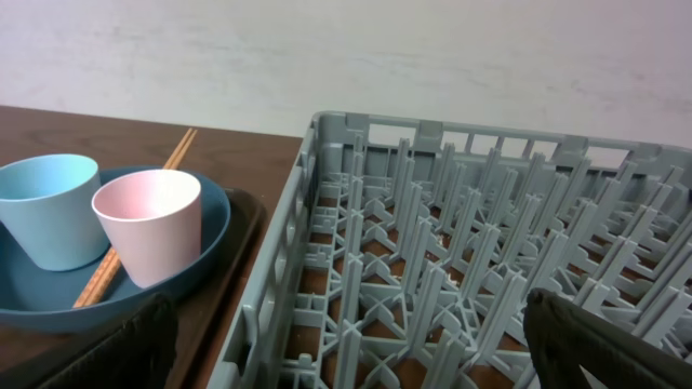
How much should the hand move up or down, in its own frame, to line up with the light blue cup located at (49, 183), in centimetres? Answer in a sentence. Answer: The up/down offset of the light blue cup located at (49, 183) from the tool axis, in the gripper frame, is 5.0 centimetres down.
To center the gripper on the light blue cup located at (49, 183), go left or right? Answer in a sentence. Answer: To bring the tool in line with the light blue cup located at (49, 183), nudge it left.
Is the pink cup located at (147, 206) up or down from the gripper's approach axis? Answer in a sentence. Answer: In the end effector's frame, pointing straight at the pink cup located at (147, 206) requires the gripper to move down.
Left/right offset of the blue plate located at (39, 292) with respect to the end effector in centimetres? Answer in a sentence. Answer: To line the gripper up with the blue plate, it needs to move 25.0 centimetres left.
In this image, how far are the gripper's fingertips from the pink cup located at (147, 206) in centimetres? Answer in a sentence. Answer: The separation between the fingertips and the pink cup located at (147, 206) measures 27.3 centimetres.
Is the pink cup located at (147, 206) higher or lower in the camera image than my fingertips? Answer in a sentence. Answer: In the camera image, the pink cup located at (147, 206) appears higher than the fingertips.
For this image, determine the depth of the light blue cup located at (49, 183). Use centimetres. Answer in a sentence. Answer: The estimated depth of the light blue cup located at (49, 183) from the camera is 31.1 centimetres.
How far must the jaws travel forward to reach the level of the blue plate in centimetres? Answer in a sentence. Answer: The forward distance from the fingertips along the gripper's pointing direction to the blue plate is 15.2 centimetres.
